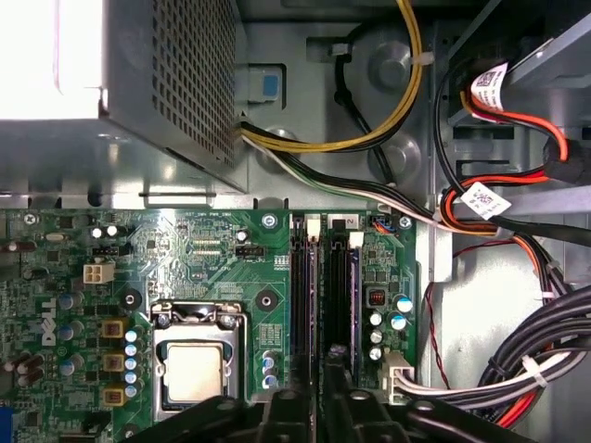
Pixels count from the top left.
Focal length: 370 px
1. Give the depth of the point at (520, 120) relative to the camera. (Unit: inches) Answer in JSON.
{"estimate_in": 5.1}
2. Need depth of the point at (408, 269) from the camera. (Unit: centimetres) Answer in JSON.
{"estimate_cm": 19.7}
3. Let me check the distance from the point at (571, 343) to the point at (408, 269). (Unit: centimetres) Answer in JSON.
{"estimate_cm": 7.7}
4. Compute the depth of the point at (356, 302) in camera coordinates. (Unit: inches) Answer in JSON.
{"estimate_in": 6.9}
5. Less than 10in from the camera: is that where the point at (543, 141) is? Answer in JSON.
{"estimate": true}
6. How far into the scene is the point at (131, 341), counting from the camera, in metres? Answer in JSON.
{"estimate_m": 0.191}
